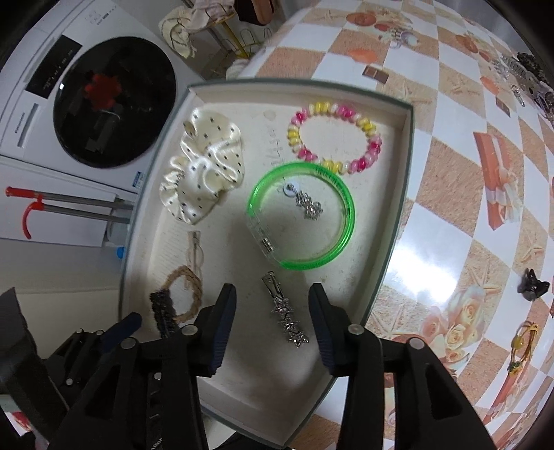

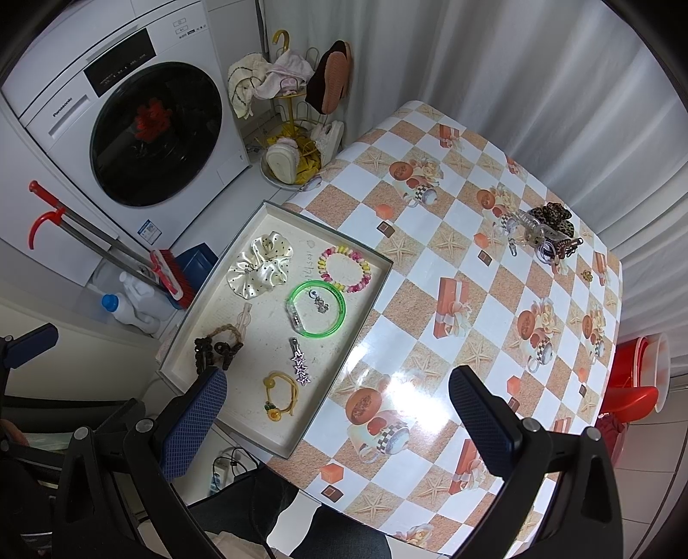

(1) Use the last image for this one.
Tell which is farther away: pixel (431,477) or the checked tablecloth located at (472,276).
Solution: checked tablecloth located at (472,276)
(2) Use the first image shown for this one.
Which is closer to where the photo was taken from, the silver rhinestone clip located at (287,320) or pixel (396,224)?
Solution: pixel (396,224)
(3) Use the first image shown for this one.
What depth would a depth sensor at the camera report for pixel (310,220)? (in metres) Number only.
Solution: 0.154
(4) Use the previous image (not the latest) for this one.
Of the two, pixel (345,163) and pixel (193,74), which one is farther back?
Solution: pixel (193,74)
